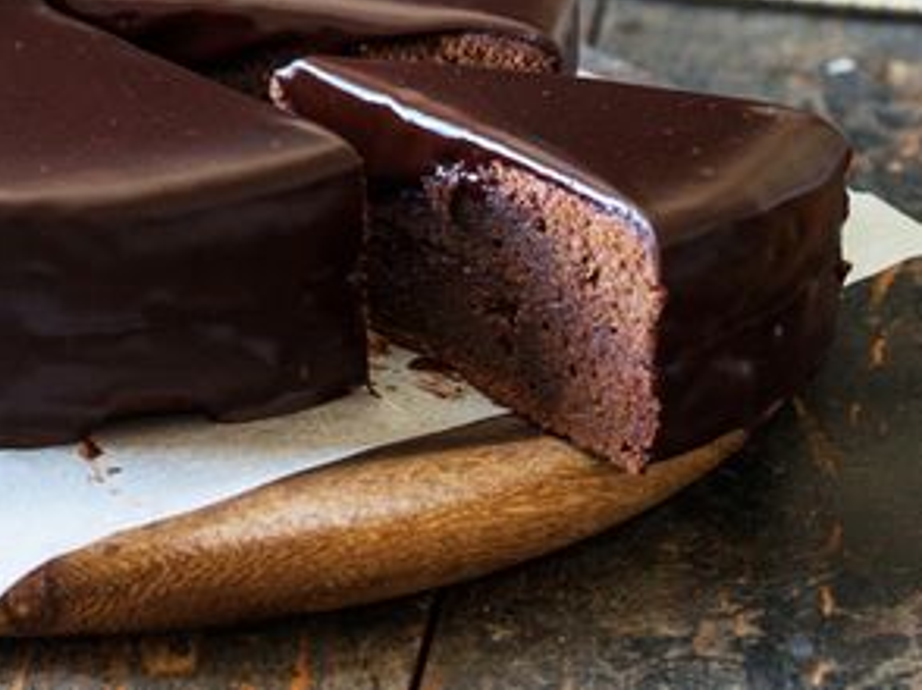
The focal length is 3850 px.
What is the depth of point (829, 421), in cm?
70.9
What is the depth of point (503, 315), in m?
0.695
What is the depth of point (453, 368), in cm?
70.7
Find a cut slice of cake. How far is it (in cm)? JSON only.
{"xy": [594, 243], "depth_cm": 66.9}
